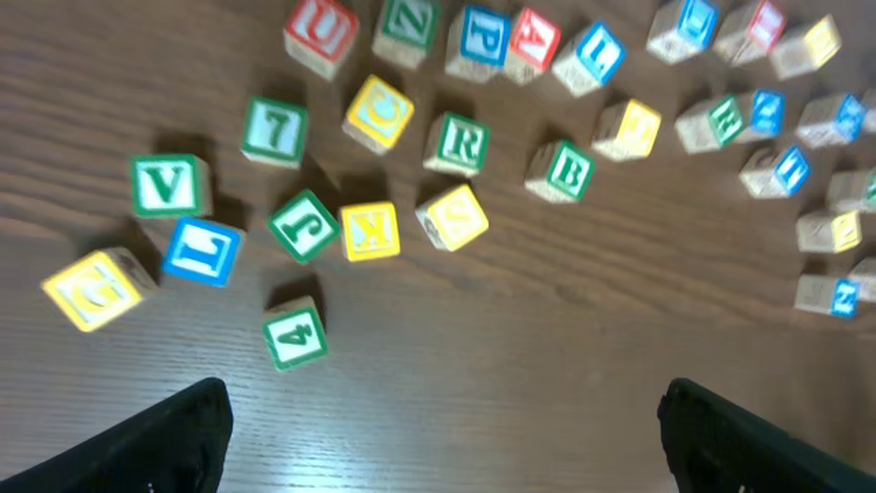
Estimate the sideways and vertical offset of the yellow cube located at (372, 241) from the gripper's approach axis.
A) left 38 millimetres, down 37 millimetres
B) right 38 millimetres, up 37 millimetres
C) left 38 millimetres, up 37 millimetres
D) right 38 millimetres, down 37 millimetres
A
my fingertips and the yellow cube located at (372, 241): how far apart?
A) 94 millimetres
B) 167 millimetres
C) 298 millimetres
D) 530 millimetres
B
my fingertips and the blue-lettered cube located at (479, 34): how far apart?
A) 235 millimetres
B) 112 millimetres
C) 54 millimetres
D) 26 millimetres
A
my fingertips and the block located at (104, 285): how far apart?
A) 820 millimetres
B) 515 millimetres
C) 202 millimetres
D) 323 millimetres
C
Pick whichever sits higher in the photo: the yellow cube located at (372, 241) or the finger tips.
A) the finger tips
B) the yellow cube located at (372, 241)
B
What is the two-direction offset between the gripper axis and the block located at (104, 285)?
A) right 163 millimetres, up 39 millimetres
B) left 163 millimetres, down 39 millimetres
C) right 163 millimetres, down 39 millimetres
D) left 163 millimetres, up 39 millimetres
B
